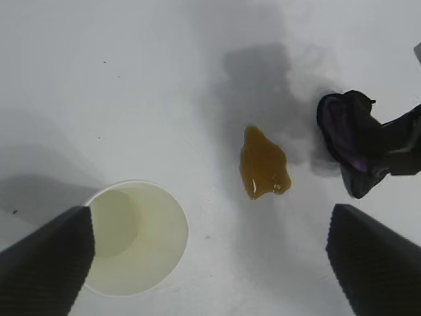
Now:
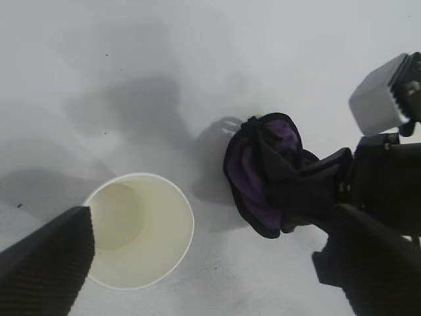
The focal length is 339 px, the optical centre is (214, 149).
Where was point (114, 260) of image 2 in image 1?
[109, 267]
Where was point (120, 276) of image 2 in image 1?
[115, 283]
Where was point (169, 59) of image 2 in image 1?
[166, 67]
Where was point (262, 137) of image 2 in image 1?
moved
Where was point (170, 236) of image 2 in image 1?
[165, 243]
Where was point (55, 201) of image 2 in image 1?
[51, 207]
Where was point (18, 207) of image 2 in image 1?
[13, 213]
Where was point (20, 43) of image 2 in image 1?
[19, 50]
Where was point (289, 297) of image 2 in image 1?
[284, 305]
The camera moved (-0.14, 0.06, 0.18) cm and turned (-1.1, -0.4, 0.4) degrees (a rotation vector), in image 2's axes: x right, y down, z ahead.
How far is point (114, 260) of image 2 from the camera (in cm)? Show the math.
Same point in image 1: (109, 267)
Lens distortion: small
Without the rotation = (109, 267) rotated by (1.1, 0.4, -0.4) degrees = (113, 260)
Shift in x = 113 − 114 = -1 px, too small to triangulate
Depth ≈ 24.3 cm
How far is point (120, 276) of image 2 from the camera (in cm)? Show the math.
Same point in image 1: (115, 283)
Lens distortion: small
Without the rotation = (115, 283) rotated by (1.1, 0.4, -0.4) degrees = (119, 276)
Shift in x = 119 − 120 = -1 px, too small to triangulate
Depth ≈ 20.8 cm
